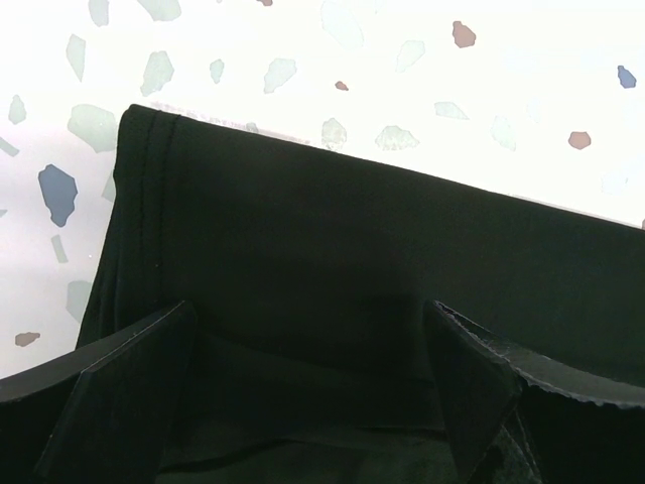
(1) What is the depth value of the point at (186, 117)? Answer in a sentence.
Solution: The camera is separated from the point at (186, 117) by 14.3 centimetres.
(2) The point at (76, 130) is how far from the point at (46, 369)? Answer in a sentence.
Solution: From the point at (46, 369) to the point at (76, 130) it is 9.2 centimetres.
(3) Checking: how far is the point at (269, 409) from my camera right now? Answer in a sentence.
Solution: The distance from the camera to the point at (269, 409) is 16.1 centimetres.
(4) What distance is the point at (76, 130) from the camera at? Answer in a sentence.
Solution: Measured from the camera, the point at (76, 130) is 13.9 centimetres away.
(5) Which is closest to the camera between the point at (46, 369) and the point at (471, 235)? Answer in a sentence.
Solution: In this photo, of the point at (46, 369) and the point at (471, 235), the one closer to the camera is the point at (46, 369).
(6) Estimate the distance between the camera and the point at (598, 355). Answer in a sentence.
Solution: The camera depth at the point at (598, 355) is 18.0 centimetres.
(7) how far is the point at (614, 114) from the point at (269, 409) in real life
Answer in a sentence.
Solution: The 3D distance between the point at (269, 409) and the point at (614, 114) comes to 18.9 centimetres.
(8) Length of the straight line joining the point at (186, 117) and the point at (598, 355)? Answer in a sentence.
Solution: The direct distance between the point at (186, 117) and the point at (598, 355) works out to 20.5 centimetres.
